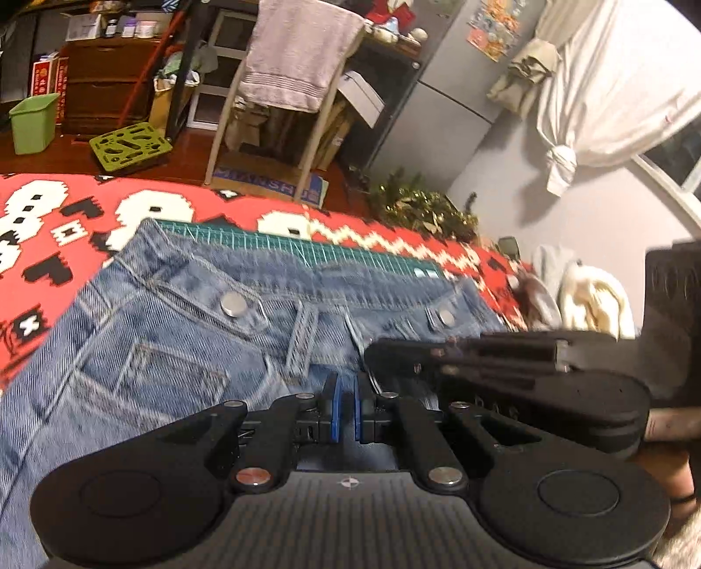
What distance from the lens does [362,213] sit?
4.643 feet

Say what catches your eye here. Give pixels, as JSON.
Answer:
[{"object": "knotted white curtain", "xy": [614, 96]}]

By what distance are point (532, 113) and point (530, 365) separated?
1.702 m

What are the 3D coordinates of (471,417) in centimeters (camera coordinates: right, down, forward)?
(3.5, 3.3, 8.6)

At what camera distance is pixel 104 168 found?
2.831 ft

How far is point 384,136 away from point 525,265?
1.145 metres

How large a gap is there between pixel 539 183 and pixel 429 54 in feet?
2.561

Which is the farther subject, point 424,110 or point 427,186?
point 427,186

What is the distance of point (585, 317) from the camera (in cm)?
32.3

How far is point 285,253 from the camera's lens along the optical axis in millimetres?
248

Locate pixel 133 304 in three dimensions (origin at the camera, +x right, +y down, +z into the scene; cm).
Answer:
(-12.6, 0.0, 16.0)

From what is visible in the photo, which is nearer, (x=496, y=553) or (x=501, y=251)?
(x=496, y=553)

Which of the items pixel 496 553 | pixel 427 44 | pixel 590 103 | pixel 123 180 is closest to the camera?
pixel 496 553

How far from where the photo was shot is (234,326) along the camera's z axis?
0.605 feet

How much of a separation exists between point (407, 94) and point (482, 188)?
2.176 ft

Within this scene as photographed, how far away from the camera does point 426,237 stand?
1.307 ft

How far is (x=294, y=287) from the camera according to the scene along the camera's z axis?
0.749 feet

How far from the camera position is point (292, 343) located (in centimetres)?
19.3
